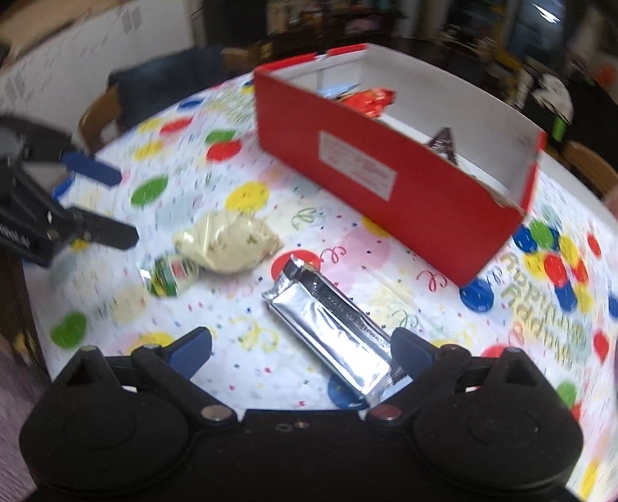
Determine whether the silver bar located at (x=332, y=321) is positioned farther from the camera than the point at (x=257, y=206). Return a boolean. False
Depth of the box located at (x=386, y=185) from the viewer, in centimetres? About 22.6 centimetres
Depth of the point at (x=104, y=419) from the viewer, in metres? About 0.045 metres
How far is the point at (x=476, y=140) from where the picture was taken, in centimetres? About 31.2 centimetres
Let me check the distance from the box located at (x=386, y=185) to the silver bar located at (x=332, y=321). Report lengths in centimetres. About 11.9 centimetres
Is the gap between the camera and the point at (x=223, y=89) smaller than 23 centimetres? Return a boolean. False
